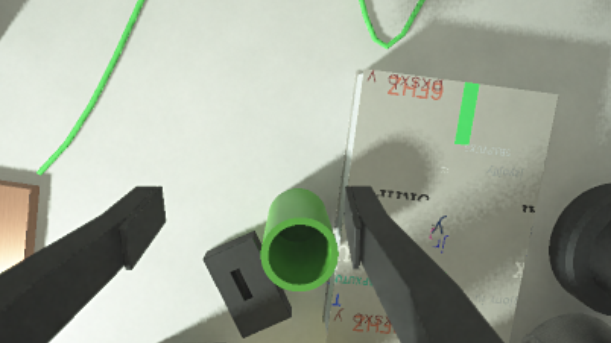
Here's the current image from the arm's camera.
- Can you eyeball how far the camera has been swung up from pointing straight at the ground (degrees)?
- 11°.
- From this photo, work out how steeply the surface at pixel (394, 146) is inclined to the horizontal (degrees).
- 0°.
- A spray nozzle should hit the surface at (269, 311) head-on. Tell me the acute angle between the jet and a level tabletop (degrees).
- 90°.
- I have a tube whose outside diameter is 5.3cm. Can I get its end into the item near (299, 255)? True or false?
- False.
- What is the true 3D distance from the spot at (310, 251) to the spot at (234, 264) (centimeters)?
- 5.1cm.
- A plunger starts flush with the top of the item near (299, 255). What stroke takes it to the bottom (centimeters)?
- 5.8cm.
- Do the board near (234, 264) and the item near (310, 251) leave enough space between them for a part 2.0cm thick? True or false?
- False.
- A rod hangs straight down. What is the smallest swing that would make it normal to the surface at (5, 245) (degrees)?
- 0°.
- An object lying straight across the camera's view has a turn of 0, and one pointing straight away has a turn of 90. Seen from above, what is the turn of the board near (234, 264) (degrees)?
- 66°.
